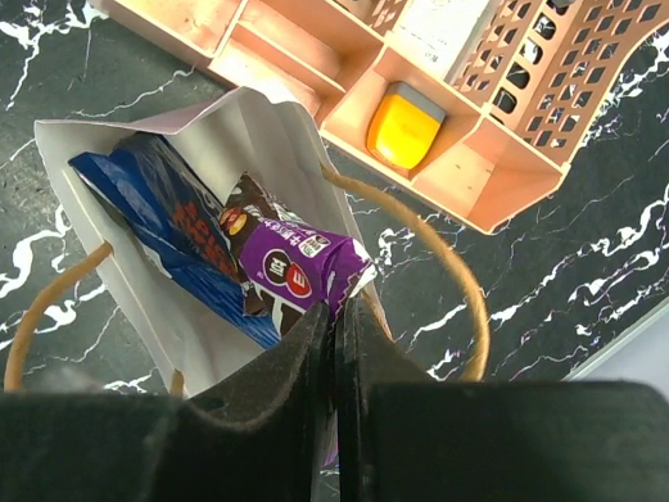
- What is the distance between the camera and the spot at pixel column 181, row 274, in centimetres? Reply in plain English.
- Looking through the camera, the spot at pixel column 181, row 274 is about 19.0 cm away.
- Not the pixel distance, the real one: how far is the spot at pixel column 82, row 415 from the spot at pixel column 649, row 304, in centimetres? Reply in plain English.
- The direct distance between the spot at pixel column 82, row 415 and the spot at pixel column 649, row 304 works out to 61.5 cm.
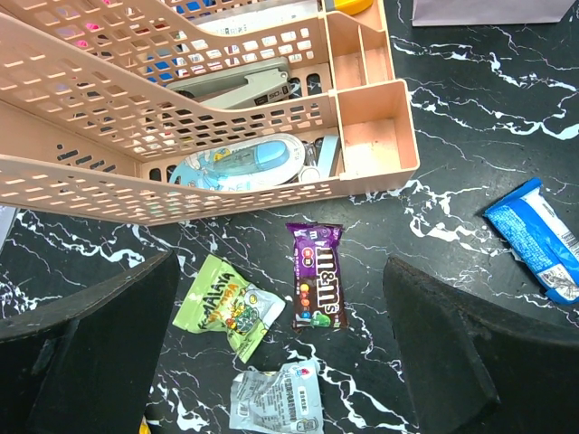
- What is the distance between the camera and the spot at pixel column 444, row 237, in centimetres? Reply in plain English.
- Looking through the camera, the spot at pixel column 444, row 237 is about 37.6 cm away.
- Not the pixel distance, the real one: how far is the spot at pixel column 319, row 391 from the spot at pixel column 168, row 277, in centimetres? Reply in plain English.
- The direct distance between the spot at pixel column 319, row 391 and the spot at pixel column 168, row 277 works out to 29.4 cm.
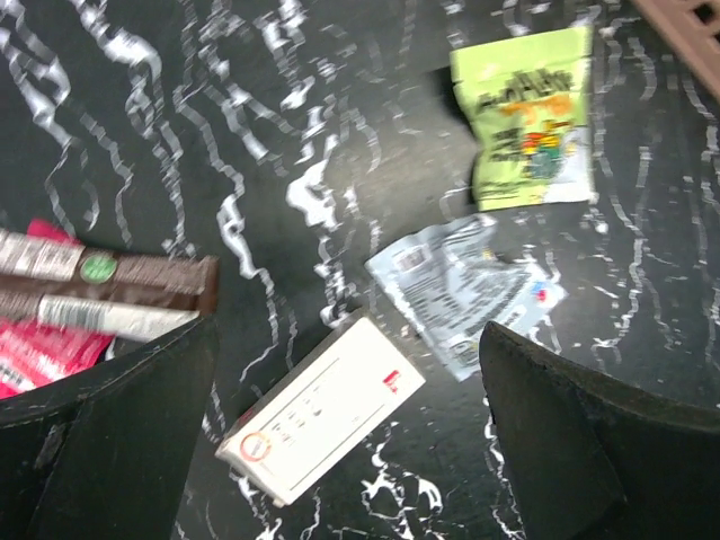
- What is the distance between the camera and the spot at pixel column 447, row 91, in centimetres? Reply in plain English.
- Looking through the camera, the spot at pixel column 447, row 91 is about 28.0 cm away.
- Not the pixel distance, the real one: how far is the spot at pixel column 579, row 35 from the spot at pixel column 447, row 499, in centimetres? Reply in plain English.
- The direct distance between the spot at pixel column 579, row 35 and the spot at pixel column 447, row 499 works out to 31.5 cm.
